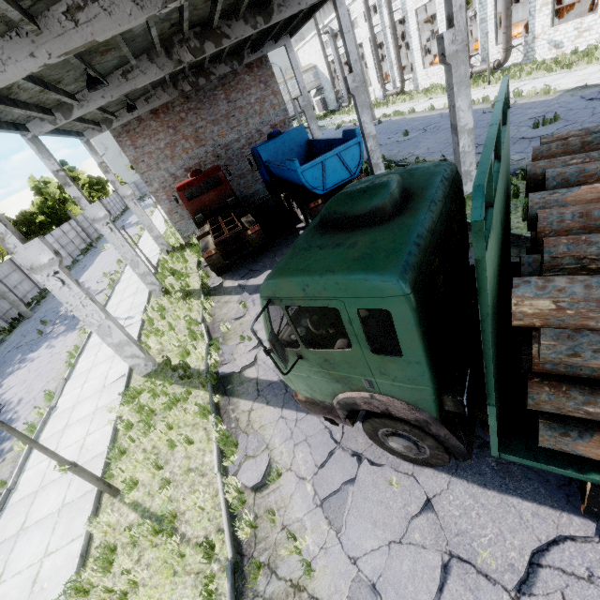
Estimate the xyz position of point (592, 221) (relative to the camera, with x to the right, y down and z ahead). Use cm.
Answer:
(211, -56, 216)

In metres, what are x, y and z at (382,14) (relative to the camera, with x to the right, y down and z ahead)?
(9.29, -31.97, 33.59)

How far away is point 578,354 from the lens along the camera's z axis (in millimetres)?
1930

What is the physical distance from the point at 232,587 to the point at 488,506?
3.77 meters

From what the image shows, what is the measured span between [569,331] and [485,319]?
0.51m

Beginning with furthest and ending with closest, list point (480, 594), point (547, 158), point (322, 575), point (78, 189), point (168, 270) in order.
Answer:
point (168, 270)
point (78, 189)
point (322, 575)
point (480, 594)
point (547, 158)

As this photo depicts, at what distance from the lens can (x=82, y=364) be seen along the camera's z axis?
12445 mm

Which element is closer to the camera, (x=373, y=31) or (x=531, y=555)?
(x=531, y=555)

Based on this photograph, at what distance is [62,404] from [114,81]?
1182cm

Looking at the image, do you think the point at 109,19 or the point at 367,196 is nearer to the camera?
the point at 367,196

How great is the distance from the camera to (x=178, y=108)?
18.2 metres

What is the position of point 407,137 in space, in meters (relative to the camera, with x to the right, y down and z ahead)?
(7.18, -10.88, 20.06)

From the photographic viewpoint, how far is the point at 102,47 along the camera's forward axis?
28.7ft

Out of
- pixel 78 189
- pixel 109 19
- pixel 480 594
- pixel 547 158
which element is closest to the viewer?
pixel 547 158

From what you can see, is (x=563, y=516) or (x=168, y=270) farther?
(x=168, y=270)

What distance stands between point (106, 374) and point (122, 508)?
603cm

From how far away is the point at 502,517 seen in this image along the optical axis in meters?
3.83

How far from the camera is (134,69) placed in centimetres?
1107

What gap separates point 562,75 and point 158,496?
27454 mm

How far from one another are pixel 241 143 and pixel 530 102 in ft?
54.8

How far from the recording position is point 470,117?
9.65 metres

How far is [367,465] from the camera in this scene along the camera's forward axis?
492 cm

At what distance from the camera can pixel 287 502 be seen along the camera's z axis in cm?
504
